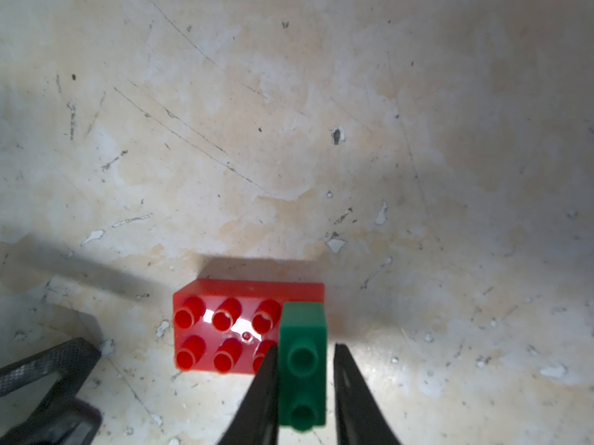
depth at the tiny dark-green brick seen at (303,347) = 73mm
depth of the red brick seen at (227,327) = 100mm
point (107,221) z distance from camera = 125mm
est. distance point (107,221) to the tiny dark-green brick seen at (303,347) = 114mm
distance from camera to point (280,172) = 113mm
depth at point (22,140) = 125mm
